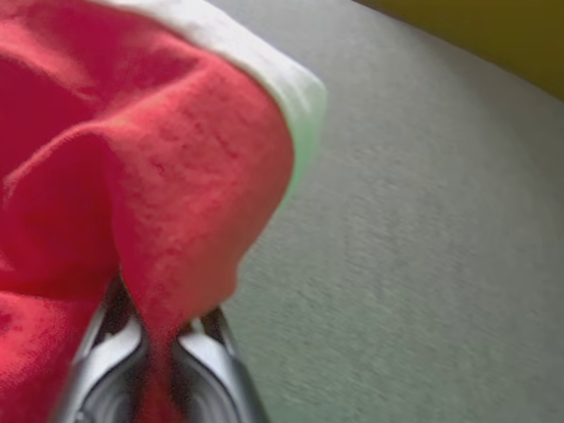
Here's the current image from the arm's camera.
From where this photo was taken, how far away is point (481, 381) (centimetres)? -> 22.5cm.
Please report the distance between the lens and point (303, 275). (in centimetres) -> 20.8cm.
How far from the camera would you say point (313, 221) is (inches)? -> 9.0in.
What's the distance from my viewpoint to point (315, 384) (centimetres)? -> 18.2cm.
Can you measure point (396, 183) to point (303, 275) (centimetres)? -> 8.9cm.
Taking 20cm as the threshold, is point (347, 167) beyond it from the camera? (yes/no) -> Yes.
